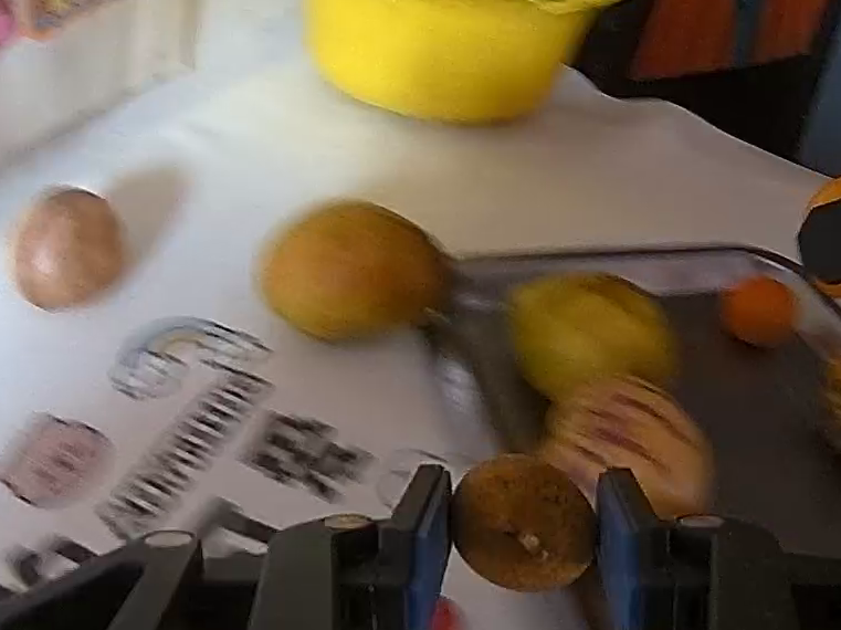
Query: Scanning the image from left to right, is the small brown fruit near (522,522) passed before the small tangerine near (757,311)?
1) no 2) yes
Result: 2)
Query: Of the yellow fruit near (589,332) or the small tangerine near (757,311), which would a right-moving sweep hit last?
1) the small tangerine 2) the yellow fruit
Result: 1)
Query: Drag the striped pale fruit near (632,430) horizontally toward the nearest side edge of the frame. Which of its sides is at the back, left or right?
1) right 2) left
Result: 2)
Query: Which way, right or left, is the wrong direction to pan the camera to centre the striped pale fruit near (632,430)?
1) left 2) right
Result: 1)
Query: With image rows numbered from the top starting at zero, is the row number of the small tangerine near (757,311) larger than that of the striped pale fruit near (632,430)?
1) yes 2) no
Result: 2)
